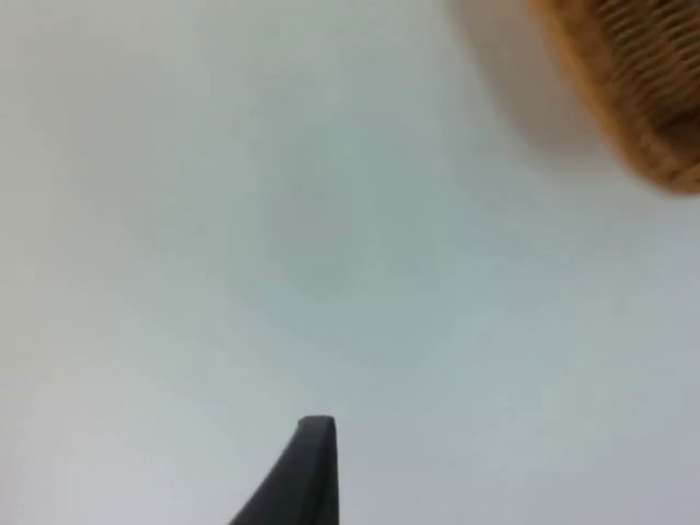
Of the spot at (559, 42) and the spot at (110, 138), the spot at (110, 138) is lower.
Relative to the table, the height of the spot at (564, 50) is 5.8cm.
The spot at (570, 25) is 6.4cm above the table.
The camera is 32.9cm above the table.
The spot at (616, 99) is 6.4cm above the table.
